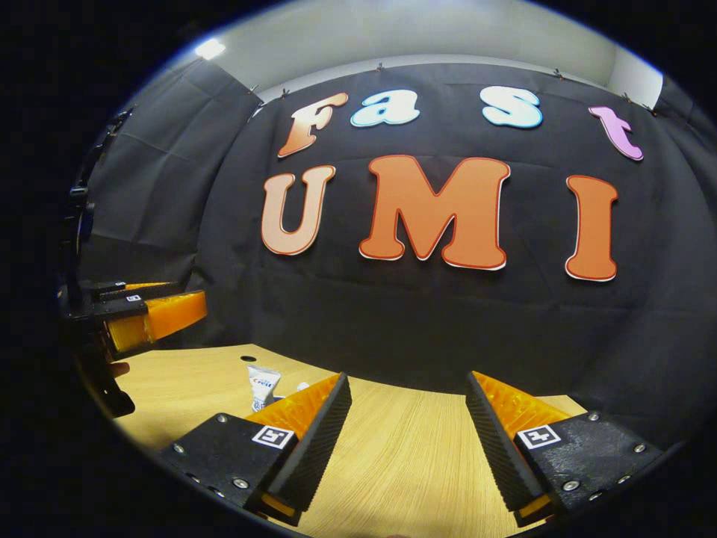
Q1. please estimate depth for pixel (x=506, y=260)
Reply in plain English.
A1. Seen from the camera, pixel (x=506, y=260) lies at a depth of 40.8 centimeters.

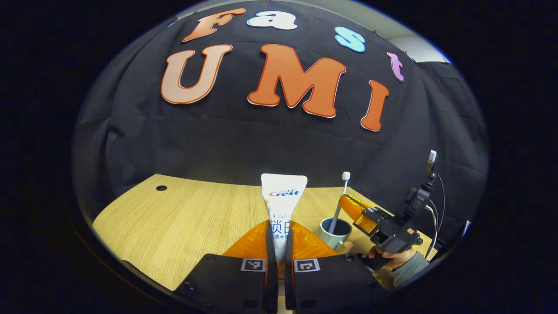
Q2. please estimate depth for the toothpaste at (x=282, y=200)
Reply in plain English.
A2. Seen from the camera, the toothpaste at (x=282, y=200) lies at a depth of 12.5 centimeters.

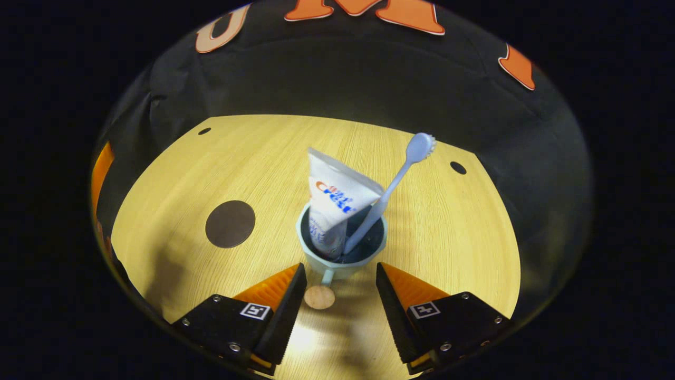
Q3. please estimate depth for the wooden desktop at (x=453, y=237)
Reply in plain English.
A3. Seen from the camera, the wooden desktop at (x=453, y=237) lies at a depth of 21.5 centimeters.

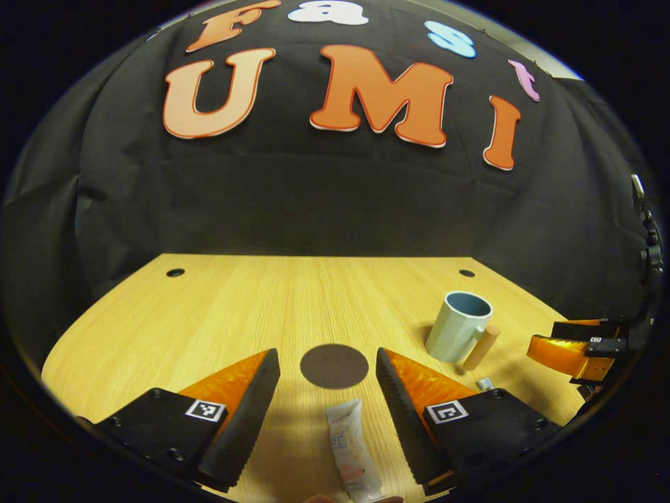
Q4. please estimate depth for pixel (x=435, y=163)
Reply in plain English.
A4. Seen from the camera, pixel (x=435, y=163) lies at a depth of 50.9 centimeters.

